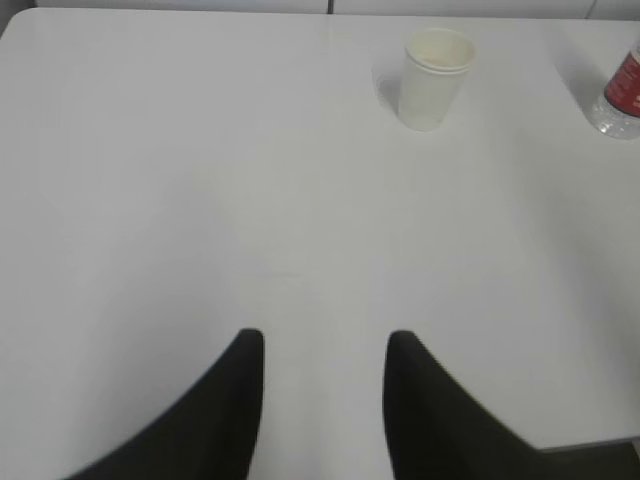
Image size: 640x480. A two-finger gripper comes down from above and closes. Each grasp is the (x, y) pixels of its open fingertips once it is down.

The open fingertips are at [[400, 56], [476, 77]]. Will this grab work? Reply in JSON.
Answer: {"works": true}

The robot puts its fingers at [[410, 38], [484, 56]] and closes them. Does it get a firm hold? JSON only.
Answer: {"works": false, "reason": "misses"}

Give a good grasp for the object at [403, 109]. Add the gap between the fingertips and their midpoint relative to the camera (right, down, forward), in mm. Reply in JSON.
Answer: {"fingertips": [[391, 63], [478, 83]], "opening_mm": 90, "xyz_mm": [118, -155, 509]}

